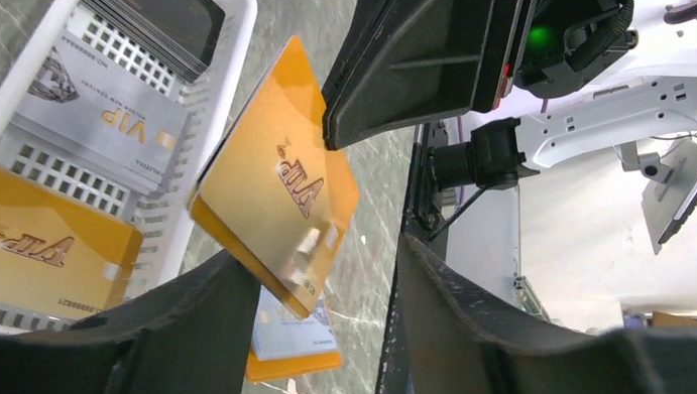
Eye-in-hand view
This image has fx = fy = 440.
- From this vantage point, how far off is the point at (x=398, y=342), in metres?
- It's roughly 0.508 metres from the lens.
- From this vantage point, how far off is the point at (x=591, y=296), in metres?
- It's roughly 2.235 metres from the lens.
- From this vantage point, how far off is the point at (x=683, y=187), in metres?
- It's roughly 0.772 metres from the lens.
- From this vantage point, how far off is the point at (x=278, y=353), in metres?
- It's roughly 0.308 metres from the lens.
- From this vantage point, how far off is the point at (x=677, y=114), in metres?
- It's roughly 0.423 metres from the lens.
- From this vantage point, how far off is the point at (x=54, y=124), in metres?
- It's roughly 0.216 metres from the lens.
